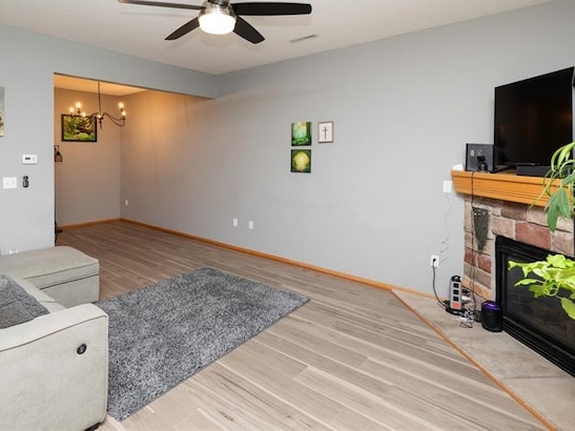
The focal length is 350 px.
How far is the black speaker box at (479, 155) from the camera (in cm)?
305.1
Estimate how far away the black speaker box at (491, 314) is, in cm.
280.1
